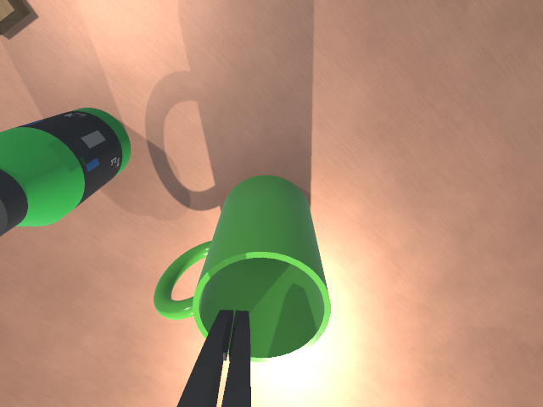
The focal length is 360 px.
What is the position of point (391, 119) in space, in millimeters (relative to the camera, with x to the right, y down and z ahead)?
(79, -56, 234)

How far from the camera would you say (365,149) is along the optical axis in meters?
0.243

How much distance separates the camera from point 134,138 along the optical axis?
0.241m

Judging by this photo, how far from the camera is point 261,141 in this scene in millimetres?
241

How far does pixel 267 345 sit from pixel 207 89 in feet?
0.519

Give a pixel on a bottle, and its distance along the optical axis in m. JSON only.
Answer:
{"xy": [58, 165], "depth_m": 0.167}

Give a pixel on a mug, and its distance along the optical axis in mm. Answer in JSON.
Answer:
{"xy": [258, 282], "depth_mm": 237}

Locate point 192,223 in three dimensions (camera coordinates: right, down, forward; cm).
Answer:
(-5.9, 1.5, 26.6)

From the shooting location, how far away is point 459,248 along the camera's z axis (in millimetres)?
273

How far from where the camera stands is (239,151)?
0.800ft

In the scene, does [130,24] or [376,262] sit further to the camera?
[376,262]

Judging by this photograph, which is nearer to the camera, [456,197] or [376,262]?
[456,197]

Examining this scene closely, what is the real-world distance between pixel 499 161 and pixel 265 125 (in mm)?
162

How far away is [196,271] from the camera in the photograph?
0.928ft

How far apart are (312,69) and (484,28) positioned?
0.104 metres

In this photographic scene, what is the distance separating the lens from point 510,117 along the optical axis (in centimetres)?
23.3

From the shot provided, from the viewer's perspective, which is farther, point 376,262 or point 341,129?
point 376,262

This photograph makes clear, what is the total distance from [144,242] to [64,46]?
0.463 feet

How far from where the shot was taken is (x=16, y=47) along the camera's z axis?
21.9cm
